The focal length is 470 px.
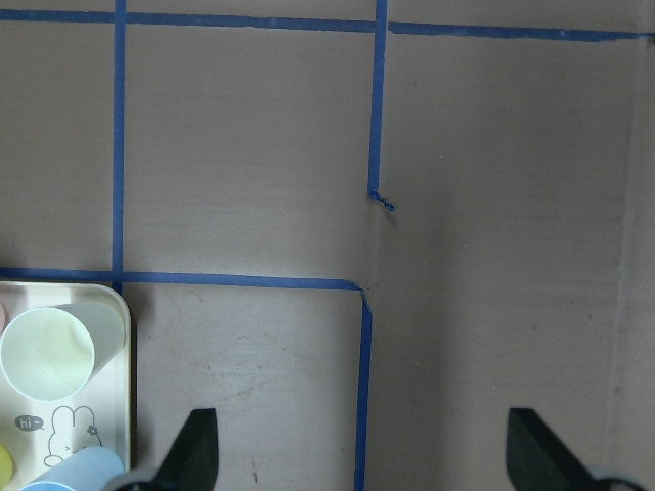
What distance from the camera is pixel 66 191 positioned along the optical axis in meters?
0.447

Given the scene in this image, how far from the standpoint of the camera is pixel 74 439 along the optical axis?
465mm

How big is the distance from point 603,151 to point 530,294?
148 millimetres

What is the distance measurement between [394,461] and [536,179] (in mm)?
303

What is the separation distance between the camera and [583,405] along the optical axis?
18.05 inches

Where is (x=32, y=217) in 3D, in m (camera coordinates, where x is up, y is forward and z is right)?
(0.029, 0.449, -0.282)

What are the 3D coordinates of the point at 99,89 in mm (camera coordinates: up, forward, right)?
(147, 439, -213)

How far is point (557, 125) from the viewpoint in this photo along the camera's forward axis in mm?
439

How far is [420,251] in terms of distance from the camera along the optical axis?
448 mm

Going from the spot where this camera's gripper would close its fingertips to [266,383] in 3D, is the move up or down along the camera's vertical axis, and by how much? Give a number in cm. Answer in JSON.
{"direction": "down", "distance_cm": 7.4}

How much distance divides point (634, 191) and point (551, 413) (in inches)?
8.87

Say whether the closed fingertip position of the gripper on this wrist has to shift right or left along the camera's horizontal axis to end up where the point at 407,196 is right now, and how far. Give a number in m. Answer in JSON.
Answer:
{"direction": "right", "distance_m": 0.060}

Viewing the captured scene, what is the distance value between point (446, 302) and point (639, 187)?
20.9cm

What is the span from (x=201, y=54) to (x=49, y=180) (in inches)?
7.29

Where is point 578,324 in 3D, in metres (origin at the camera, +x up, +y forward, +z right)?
(-0.074, 0.453, 0.237)

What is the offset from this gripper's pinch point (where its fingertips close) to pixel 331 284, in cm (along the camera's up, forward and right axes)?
(2.2, 29.1, -1.1)

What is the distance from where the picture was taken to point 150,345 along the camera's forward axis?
0.458 meters

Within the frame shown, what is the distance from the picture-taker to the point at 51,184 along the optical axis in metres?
0.446

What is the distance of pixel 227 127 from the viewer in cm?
44.1

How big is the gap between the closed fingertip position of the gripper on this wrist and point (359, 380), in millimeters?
306

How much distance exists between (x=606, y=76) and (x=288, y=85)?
0.293 metres

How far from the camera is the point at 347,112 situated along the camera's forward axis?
1.441 feet
